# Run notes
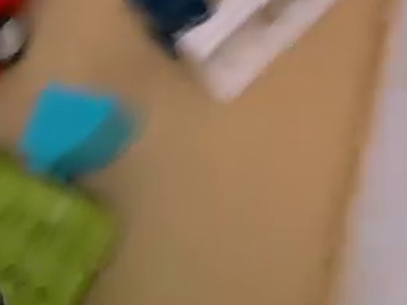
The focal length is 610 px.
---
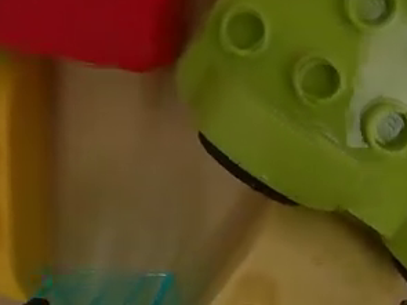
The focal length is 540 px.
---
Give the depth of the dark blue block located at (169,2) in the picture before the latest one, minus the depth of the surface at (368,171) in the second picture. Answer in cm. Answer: 16.6 cm
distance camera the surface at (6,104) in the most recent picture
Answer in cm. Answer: about 11.3 cm
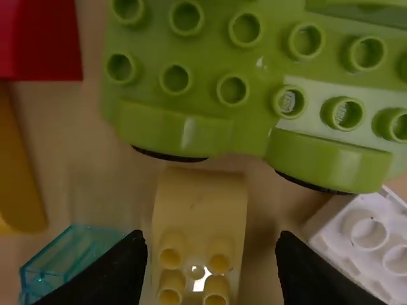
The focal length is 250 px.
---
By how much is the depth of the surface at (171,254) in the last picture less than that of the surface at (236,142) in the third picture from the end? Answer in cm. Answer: 18.9 cm
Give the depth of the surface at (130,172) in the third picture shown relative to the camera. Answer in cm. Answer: about 10.3 cm
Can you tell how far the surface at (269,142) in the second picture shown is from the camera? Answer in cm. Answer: about 9.7 cm
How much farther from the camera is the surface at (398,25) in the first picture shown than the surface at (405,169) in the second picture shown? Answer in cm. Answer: 17.4 cm
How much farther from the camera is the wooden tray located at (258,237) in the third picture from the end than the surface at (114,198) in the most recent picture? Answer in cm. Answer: 14.9 cm
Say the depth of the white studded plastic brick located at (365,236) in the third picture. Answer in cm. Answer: about 9.0 cm
